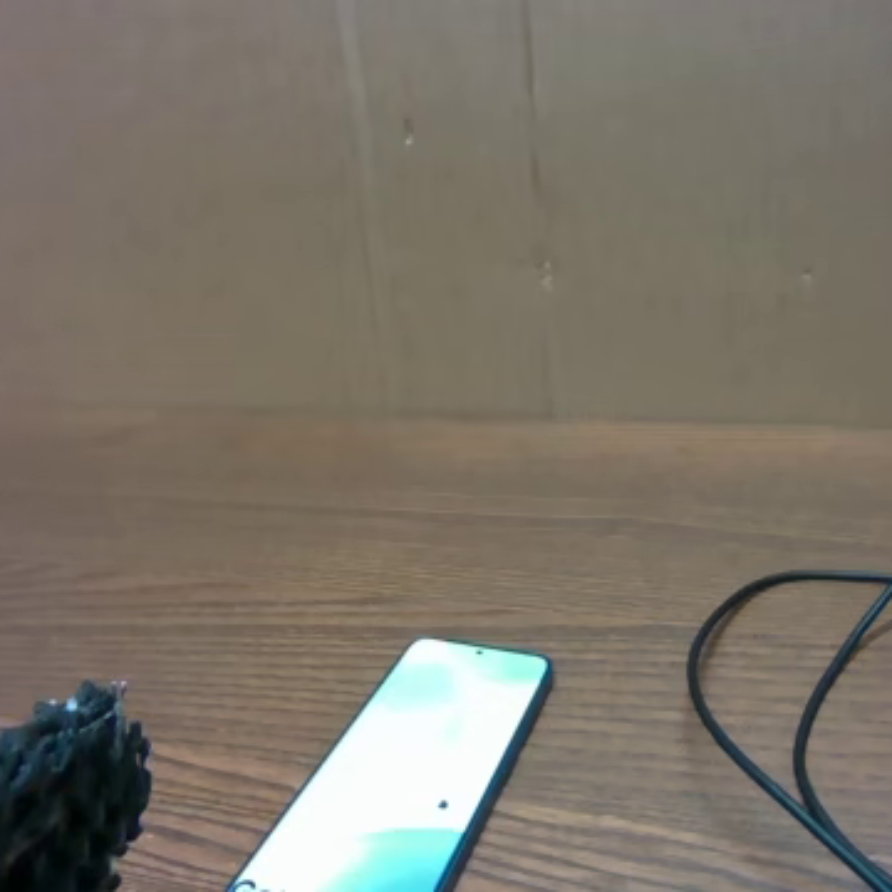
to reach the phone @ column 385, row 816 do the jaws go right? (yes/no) no
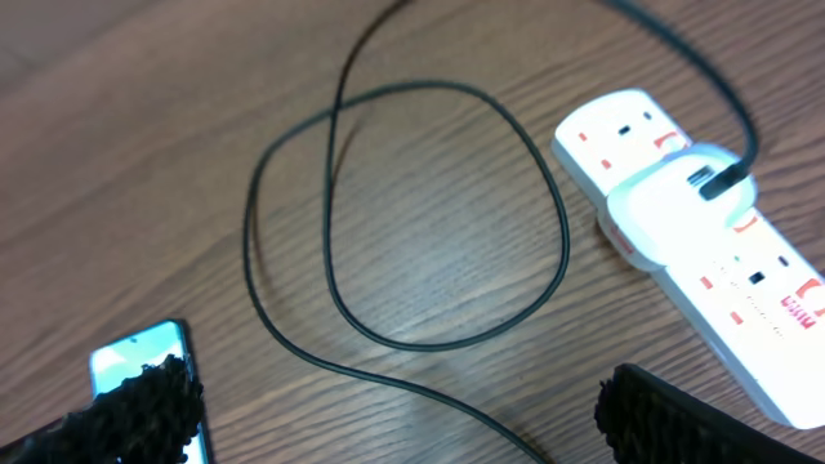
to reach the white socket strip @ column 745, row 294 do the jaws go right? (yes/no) yes
